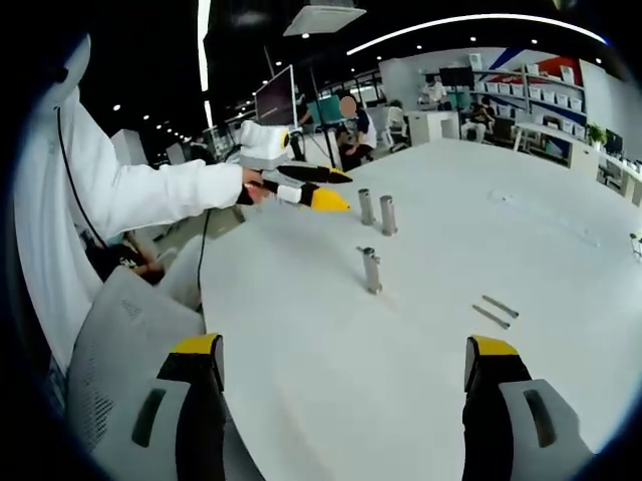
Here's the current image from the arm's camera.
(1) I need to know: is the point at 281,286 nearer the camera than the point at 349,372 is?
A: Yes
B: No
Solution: B: No
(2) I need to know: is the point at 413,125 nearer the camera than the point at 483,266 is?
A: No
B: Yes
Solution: A: No
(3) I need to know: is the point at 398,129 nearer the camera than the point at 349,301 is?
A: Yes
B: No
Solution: B: No
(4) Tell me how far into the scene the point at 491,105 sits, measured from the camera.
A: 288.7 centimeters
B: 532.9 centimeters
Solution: A: 288.7 centimeters
